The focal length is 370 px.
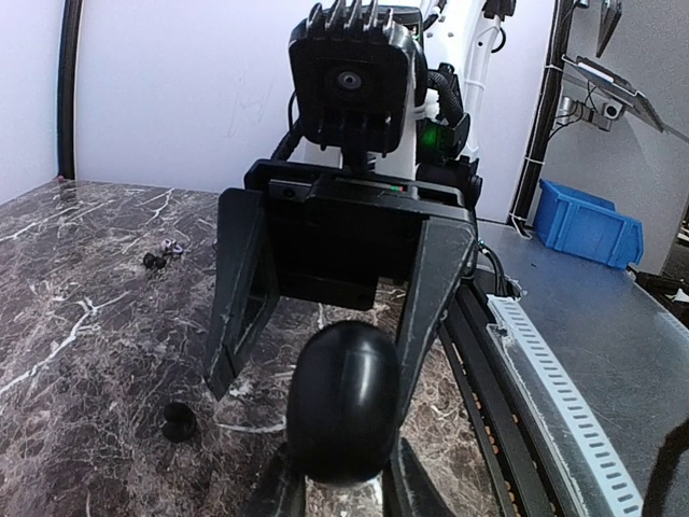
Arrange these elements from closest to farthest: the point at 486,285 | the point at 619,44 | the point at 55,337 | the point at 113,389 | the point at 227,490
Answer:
the point at 227,490
the point at 113,389
the point at 55,337
the point at 486,285
the point at 619,44

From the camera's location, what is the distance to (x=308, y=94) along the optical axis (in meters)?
0.112

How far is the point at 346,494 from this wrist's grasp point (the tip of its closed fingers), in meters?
0.124

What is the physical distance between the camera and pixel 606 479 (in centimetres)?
18.8

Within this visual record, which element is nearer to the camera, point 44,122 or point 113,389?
point 113,389

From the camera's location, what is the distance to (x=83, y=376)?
0.221 meters

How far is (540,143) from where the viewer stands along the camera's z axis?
25.76 inches

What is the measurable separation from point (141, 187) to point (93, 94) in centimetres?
27.2

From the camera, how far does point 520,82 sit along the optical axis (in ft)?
2.030

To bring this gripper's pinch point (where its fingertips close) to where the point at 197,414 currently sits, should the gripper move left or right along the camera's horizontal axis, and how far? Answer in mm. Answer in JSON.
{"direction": "left", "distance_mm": 94}

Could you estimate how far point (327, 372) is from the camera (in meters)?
0.067

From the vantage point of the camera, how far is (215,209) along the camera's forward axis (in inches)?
22.35

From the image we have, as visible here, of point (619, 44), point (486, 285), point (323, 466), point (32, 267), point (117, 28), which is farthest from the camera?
point (619, 44)

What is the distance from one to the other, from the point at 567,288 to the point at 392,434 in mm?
546

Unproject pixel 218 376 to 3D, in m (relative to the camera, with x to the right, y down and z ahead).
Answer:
(-0.041, 0.040, 0.119)

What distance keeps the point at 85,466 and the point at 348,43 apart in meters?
0.247

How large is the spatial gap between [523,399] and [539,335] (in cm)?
11.8

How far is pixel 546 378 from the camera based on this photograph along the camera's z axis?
29.5 cm

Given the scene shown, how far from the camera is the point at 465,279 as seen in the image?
45.8cm

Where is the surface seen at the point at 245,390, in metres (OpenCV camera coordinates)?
(-0.064, 0.093, 0.249)

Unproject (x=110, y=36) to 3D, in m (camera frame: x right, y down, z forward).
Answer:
(-0.470, -0.466, 0.572)

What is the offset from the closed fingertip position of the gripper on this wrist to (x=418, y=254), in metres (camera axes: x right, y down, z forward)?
(0.028, -0.056, 0.041)

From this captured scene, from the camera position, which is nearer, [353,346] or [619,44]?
[353,346]

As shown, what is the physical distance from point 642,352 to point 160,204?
73.9 centimetres

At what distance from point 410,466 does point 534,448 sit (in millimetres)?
222

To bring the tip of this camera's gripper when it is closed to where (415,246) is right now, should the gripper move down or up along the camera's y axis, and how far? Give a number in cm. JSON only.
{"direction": "up", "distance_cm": 6.0}

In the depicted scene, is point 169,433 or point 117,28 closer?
point 169,433
